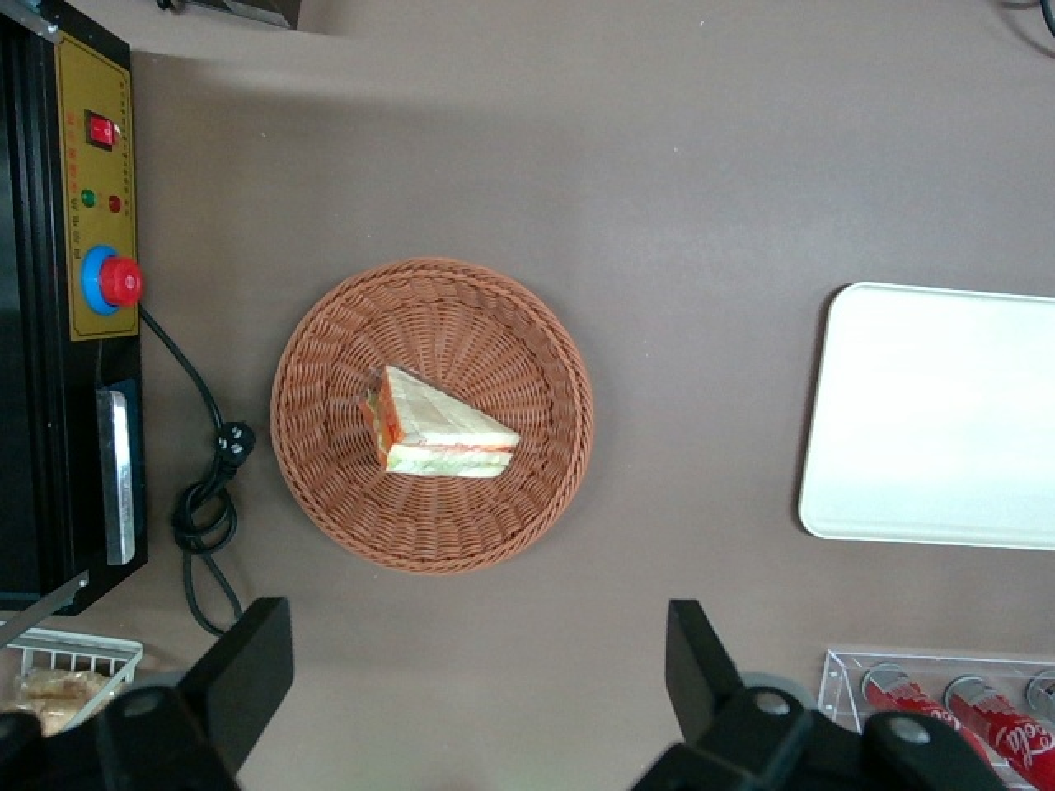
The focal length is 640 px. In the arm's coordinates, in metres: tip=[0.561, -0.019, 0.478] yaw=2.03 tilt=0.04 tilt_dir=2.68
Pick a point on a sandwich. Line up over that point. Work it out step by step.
Sandwich: pixel (442, 435)
Spot straight below the gripper: (500, 392)
Offset right in the picture ≈ -0.048 m
Offset up in the picture ≈ -0.025 m
Picture right, in the arm's axes = (cos(yaw), sin(yaw)) = (cos(2.03), sin(2.03)) = (-0.443, 0.896)
Picture up, in the arm's axes = (-sin(yaw), cos(yaw)) = (-0.896, -0.443)
Move = offset right * picture right + offset up * picture up = -0.048 * (-0.443, 0.896) + (-0.025) * (-0.896, -0.443) = (0.044, -0.032) m
Goal = tip + move = (0.561, -0.019) + (0.044, -0.032) = (0.605, -0.051) m
Length of the move = sqrt(0.044^2 + (-0.032)^2) = 0.054 m
Lined up already (within 0.02 m)? 0.054 >= 0.02, so no
